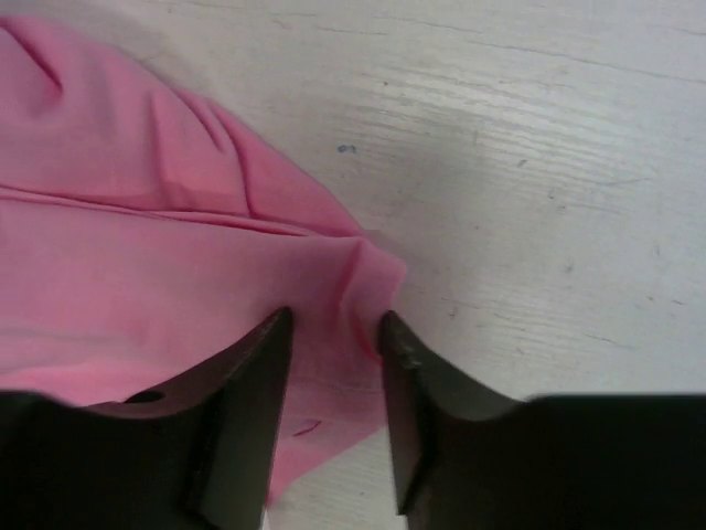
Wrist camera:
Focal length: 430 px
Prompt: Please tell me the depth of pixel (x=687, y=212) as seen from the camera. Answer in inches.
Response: about 5.9 inches

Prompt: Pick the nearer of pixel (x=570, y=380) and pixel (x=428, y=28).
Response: pixel (x=428, y=28)

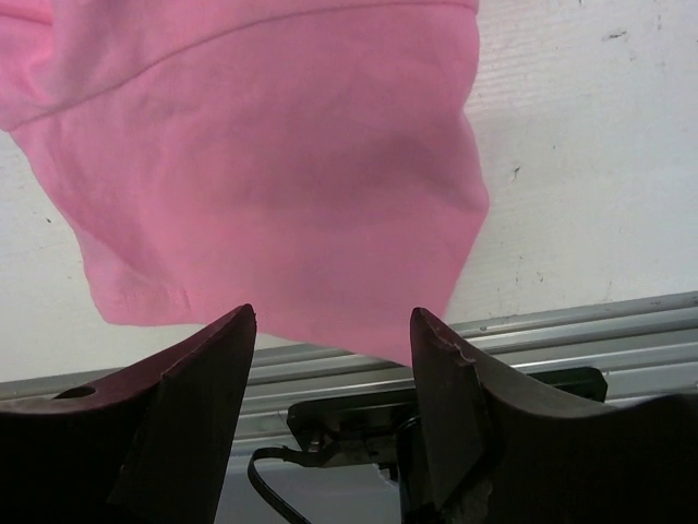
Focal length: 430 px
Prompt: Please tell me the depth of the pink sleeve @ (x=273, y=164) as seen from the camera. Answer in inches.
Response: about 6.9 inches

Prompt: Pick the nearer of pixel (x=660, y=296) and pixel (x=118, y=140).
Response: pixel (x=118, y=140)

